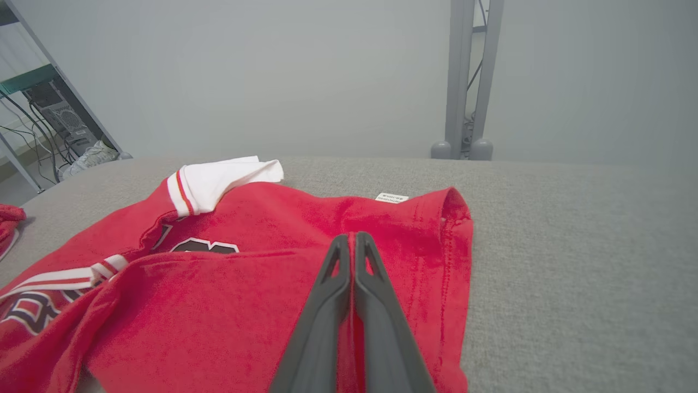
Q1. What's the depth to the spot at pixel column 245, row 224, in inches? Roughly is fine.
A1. I'd estimate 8 in.

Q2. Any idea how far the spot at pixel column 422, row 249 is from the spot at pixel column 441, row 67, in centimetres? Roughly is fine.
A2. Around 42 cm.

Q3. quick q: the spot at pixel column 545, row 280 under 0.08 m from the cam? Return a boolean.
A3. False

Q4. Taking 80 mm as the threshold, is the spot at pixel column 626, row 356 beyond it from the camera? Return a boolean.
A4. True

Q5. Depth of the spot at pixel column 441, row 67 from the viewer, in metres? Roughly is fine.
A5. Somewhere near 0.45 m.

